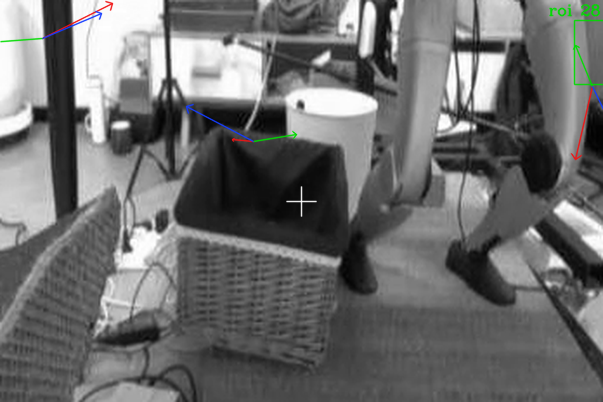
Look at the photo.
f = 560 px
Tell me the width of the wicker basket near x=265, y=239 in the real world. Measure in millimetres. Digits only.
305
